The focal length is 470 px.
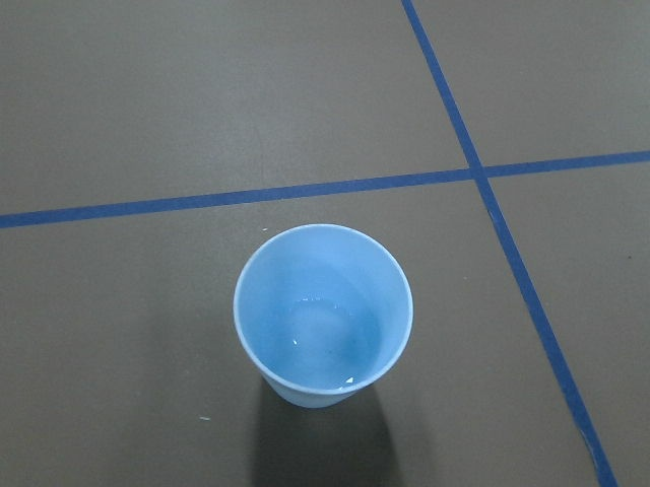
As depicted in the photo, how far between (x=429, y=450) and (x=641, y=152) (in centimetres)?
29.6

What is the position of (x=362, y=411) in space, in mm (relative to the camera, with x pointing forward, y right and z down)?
(258, 20, 94)

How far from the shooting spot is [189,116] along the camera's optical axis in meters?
0.355

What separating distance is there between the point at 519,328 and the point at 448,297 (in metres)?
0.047

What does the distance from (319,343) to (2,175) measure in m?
0.244

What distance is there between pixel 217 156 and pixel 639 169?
324 mm

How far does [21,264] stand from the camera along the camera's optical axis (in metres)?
0.285

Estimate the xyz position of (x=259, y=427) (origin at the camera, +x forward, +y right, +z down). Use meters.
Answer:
(0.249, -0.035, 0.099)

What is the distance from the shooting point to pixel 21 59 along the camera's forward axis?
0.371m

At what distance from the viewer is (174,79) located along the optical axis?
37.2 centimetres

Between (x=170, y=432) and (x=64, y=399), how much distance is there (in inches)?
2.37

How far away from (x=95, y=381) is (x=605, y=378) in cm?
29.3

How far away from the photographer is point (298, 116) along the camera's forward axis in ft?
1.192

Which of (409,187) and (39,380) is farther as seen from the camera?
(409,187)

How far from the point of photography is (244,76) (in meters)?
0.380

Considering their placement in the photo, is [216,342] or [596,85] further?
[596,85]

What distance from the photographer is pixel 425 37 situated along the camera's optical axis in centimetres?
42.3

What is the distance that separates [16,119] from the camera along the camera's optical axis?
0.340m

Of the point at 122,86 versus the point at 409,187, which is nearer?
the point at 409,187

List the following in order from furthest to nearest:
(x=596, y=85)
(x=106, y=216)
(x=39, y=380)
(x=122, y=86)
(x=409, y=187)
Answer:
1. (x=596, y=85)
2. (x=122, y=86)
3. (x=409, y=187)
4. (x=106, y=216)
5. (x=39, y=380)

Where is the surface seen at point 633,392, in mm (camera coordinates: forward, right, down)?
(276, 182, 89)

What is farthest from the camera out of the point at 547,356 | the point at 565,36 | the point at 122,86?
the point at 565,36

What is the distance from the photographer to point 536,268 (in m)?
0.313
